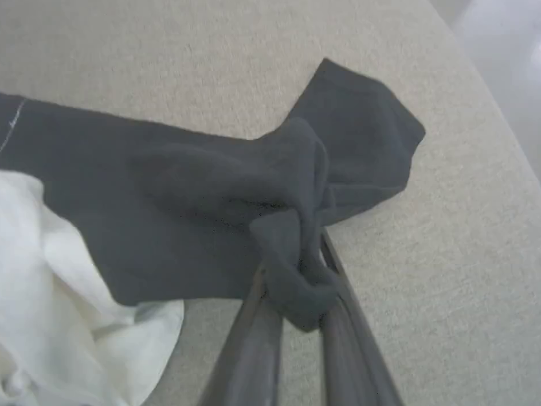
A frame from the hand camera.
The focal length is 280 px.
Report the point-to-point distance between the point at (219, 254) and the point at (176, 202). Give it in mm. Answer: 40
Report the point-to-point distance between the point at (8, 168) and the point at (423, 65). Give it in mm. Answer: 305
Report the point-to-point distance between the point at (115, 327) and the point at (201, 356). Give it in mm. Answer: 48
From the camera's point of view, which is nearer: the point at (423, 65) or the point at (405, 178)? Answer: point at (405, 178)
Tell me the distance from the viewpoint to the point at (115, 327). Give it in mm. Answer: 155
How far does the camera sit from the point at (8, 168), in mm? Answer: 180
Let me know the depth of the point at (219, 254). Give it in mm. Answer: 165
Please tell me the depth of the point at (176, 202) as seen from the camera. Give it in mm. Answer: 171
